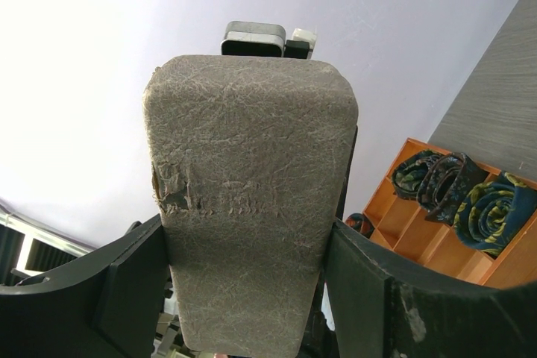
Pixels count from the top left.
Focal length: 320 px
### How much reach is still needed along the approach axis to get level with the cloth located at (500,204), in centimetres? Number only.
12.9

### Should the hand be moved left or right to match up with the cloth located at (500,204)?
right

